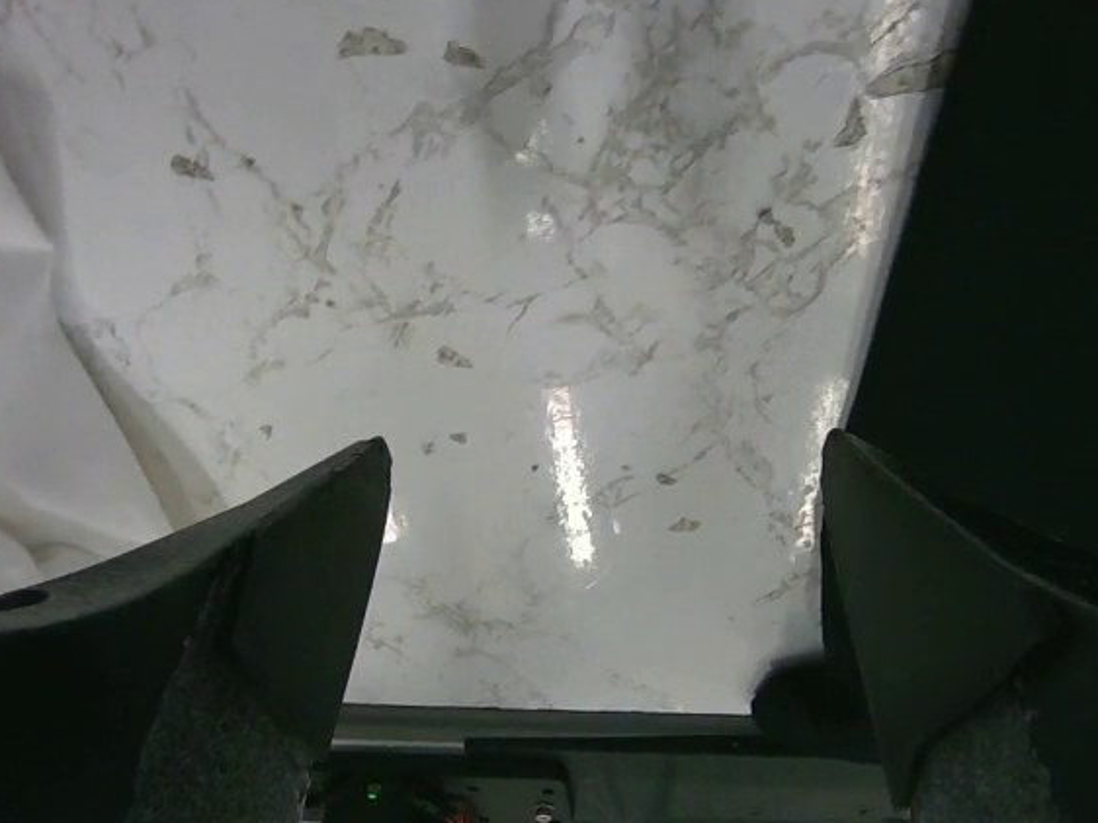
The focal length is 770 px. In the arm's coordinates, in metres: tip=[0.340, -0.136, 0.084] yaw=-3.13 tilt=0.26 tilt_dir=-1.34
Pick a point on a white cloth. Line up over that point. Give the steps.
White cloth: at (63, 495)
Spot straight below the gripper: (619, 269)
Error right in the image ≈ -0.164 m
Error up in the image ≈ -0.061 m
Image right, in the arm's axes = (cos(yaw), sin(yaw)) = (cos(-3.13), sin(-3.13)) = (-1.000, -0.012)
Image up, in the arm's axes = (-sin(yaw), cos(yaw)) = (0.012, -1.000)
Move = error right × image right + error up × image up = -0.164 × (-1.000, -0.012) + (-0.061) × (0.012, -1.000) = (0.163, 0.063) m
Goal = tip + move = (0.340, -0.136) + (0.163, 0.063) = (0.503, -0.073) m
Distance to move = √(0.163² + 0.063²) = 0.175 m
Lined up before the move (within 0.02 m)? 0.175 ≥ 0.02, so no
